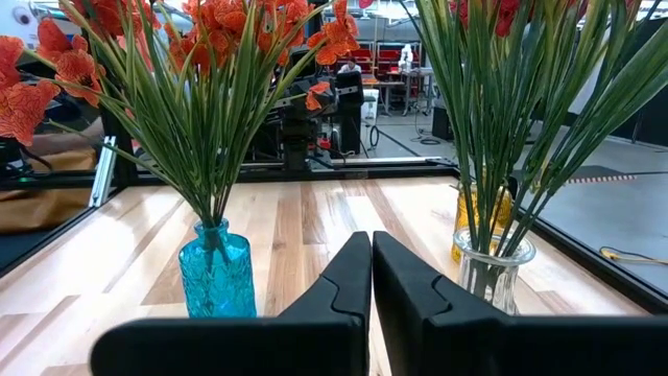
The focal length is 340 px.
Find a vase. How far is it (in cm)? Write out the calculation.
Position in the image: (214, 257)
Edges: (182, 274), (251, 267)
Span in the image = √((251 - 182)² + (274 - 267)²) = 69 px
Real span ≈ 5.9 cm
Depth = focal length · real span / span in the image = 340 · 5.9 / 69 = 29.1 cm
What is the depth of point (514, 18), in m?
0.202
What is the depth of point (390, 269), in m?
0.081
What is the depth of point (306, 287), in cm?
37.6
